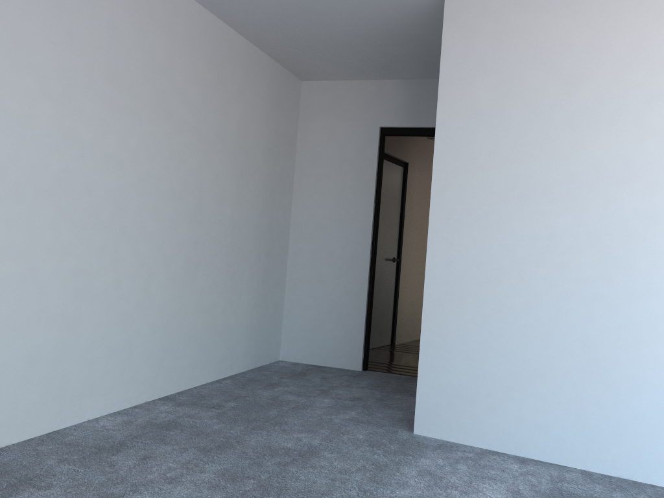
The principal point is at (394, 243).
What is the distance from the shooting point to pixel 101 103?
9.64 ft

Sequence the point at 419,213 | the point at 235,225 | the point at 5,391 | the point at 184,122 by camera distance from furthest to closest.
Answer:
the point at 419,213 > the point at 235,225 > the point at 184,122 > the point at 5,391

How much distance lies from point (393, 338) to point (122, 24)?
4.39m

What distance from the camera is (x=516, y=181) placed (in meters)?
3.02

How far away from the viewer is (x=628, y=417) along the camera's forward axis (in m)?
2.73

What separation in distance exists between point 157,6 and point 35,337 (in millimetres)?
1937

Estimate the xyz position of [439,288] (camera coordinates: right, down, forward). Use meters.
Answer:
(0.25, 0.25, 3.16)

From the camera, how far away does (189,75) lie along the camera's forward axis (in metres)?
3.61

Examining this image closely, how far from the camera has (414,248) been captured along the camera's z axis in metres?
6.84

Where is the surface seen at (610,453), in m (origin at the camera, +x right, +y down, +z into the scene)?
(1.04, 1.01, 2.75)

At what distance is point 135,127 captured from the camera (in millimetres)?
3183

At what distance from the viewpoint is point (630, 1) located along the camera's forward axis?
2.83 metres

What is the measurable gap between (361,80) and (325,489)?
3580 mm

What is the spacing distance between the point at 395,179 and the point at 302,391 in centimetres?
305

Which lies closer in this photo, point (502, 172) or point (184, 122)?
point (502, 172)

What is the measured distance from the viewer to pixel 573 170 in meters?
2.90

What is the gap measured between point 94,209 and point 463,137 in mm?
1982

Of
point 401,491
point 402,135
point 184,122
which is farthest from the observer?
point 402,135

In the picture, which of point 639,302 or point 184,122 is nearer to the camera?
point 639,302

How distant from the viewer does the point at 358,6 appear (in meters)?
3.51

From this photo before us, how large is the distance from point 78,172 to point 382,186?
142 inches

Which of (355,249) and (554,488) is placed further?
(355,249)

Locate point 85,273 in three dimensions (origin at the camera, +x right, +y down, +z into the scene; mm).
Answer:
(-1577, 156, 2907)
